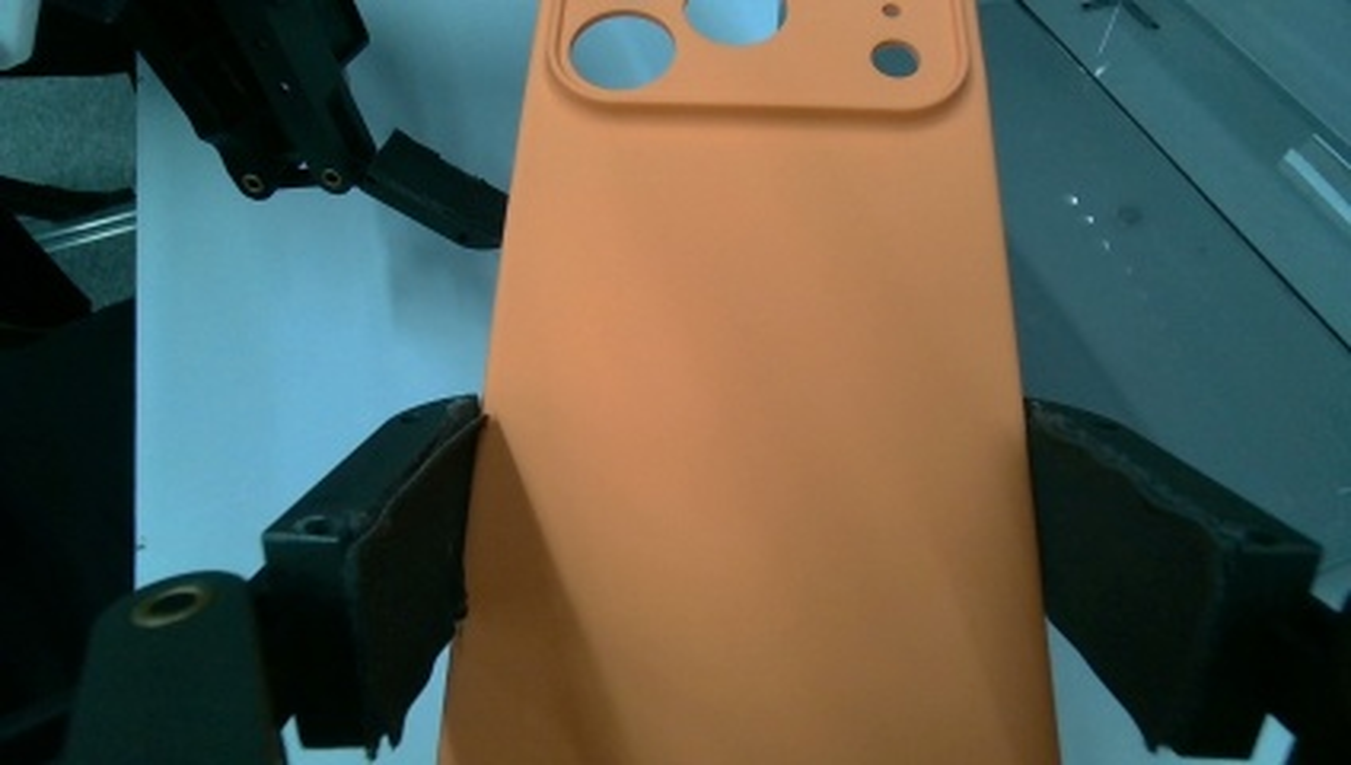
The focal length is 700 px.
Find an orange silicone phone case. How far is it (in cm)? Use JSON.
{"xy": [756, 588], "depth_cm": 7.8}
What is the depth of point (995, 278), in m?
0.09
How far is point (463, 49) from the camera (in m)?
0.28
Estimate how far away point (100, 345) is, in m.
0.30
